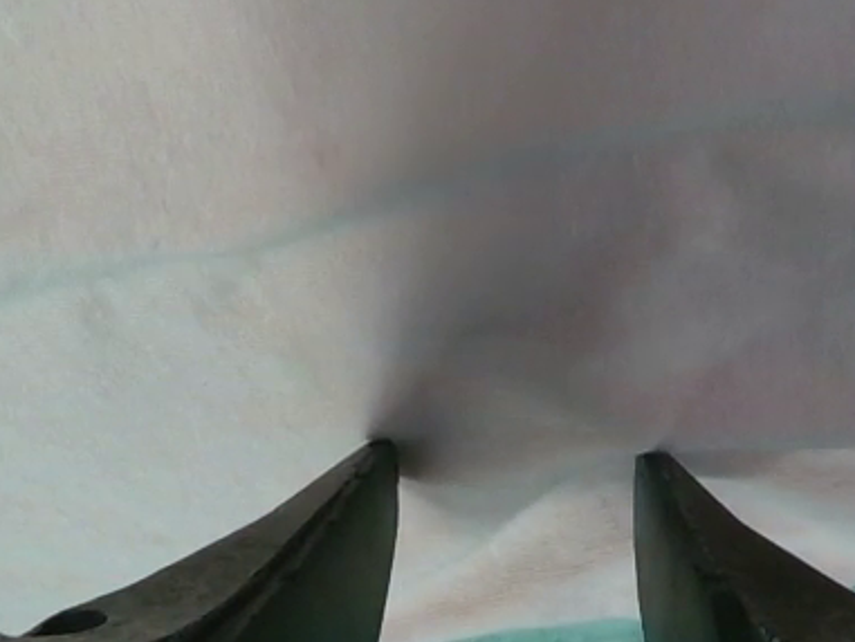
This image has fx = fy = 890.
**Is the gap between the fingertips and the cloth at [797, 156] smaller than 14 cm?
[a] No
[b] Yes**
[b] Yes

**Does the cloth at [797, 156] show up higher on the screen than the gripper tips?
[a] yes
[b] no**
[a] yes

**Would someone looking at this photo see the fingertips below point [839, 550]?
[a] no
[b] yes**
[a] no

